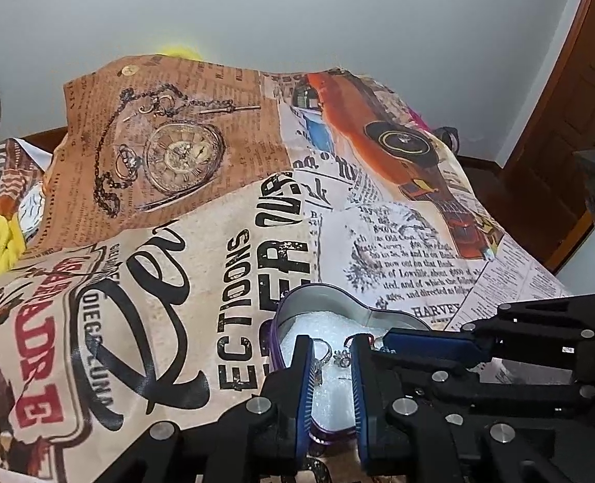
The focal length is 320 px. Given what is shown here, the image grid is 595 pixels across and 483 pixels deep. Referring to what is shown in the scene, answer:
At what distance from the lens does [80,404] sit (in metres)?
0.14

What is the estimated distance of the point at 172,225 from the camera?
0.28 m

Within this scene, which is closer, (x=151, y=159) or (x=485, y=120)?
(x=151, y=159)

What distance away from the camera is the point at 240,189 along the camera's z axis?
1.182 ft

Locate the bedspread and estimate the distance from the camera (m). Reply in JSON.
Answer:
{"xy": [180, 242], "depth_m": 0.270}

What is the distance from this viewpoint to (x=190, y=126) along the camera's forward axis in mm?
467

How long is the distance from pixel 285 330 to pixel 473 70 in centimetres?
182.9

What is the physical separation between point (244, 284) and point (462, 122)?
75.15 inches

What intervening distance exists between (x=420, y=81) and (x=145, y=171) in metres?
1.48

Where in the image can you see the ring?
(322,353)

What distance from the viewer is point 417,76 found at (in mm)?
1377

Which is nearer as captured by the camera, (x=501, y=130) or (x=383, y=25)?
(x=383, y=25)

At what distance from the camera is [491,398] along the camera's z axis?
0.08 m

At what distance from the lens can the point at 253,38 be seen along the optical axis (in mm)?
1102

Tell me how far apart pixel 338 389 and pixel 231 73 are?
68.3 cm

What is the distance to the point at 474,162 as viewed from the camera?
1.89 m

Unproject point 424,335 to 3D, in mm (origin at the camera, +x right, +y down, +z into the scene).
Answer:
(62, 46, 143)

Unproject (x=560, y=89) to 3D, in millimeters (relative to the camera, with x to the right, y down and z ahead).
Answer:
(1543, -989, 1267)
